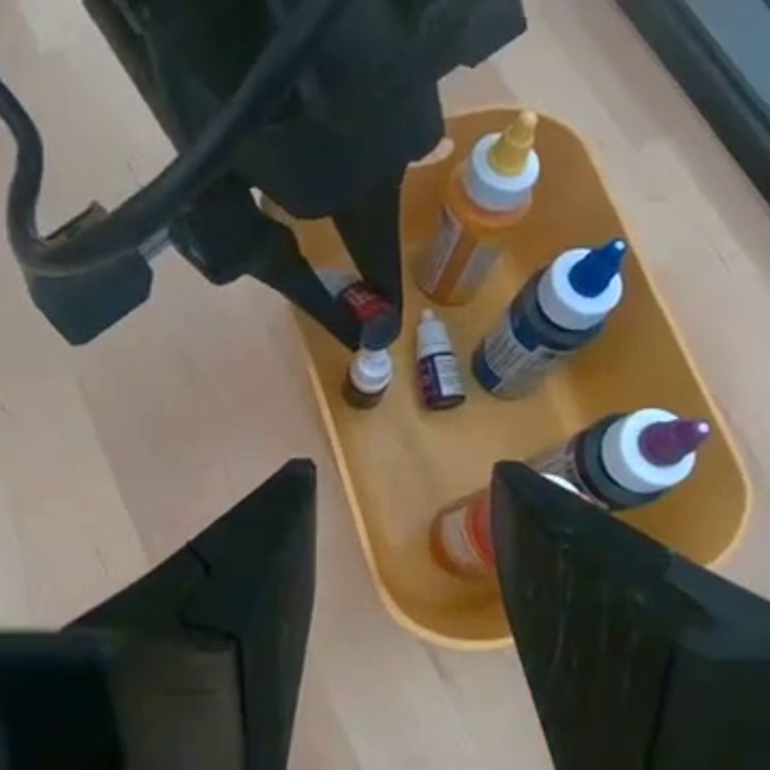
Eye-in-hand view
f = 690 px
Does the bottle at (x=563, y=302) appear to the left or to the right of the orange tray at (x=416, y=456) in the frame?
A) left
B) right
B) right

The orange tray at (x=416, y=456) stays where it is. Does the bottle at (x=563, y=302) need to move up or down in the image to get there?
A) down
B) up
A) down

